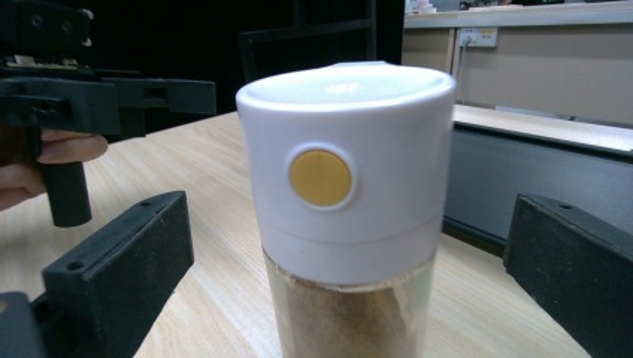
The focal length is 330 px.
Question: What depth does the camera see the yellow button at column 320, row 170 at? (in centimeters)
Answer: About 8 cm from the camera.

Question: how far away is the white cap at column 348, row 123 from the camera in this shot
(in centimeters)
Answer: I'd estimate 8 cm.

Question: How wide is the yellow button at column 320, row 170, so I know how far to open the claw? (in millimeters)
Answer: It measures about 16 mm.

